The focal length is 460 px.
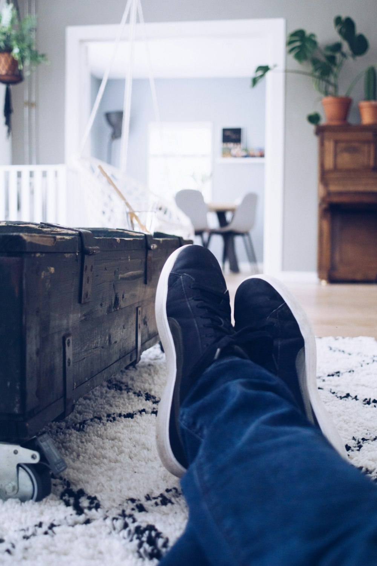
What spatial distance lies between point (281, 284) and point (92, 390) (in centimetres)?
45

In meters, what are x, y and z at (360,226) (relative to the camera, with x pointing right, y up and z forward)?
(1.36, 0.45, 3.67)

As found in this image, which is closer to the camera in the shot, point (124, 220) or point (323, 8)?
point (124, 220)

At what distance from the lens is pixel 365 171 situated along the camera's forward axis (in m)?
3.44

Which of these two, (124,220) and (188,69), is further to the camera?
(188,69)

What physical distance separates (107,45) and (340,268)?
333 centimetres

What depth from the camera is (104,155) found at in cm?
633

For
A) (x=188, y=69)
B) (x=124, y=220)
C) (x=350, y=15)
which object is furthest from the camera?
(x=188, y=69)

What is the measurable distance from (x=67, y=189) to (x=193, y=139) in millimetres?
3931

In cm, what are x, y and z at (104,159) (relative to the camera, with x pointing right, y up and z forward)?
(-116, 171, 638)

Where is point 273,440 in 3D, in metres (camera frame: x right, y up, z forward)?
(0.07, -0.13, 0.39)

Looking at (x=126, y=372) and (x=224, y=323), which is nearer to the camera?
(x=224, y=323)

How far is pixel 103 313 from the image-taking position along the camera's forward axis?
75 cm

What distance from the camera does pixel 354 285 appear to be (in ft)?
11.5

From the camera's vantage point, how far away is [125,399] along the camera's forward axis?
89cm

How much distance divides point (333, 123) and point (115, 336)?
321 centimetres

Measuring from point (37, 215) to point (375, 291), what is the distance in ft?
7.25

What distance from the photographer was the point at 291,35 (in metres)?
3.39

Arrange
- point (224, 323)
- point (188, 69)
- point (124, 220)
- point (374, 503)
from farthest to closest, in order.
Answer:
point (188, 69), point (124, 220), point (224, 323), point (374, 503)

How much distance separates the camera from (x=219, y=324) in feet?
2.19

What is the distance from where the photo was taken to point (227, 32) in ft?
12.0

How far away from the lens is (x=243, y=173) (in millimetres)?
6152

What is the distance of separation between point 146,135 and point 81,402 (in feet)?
19.3
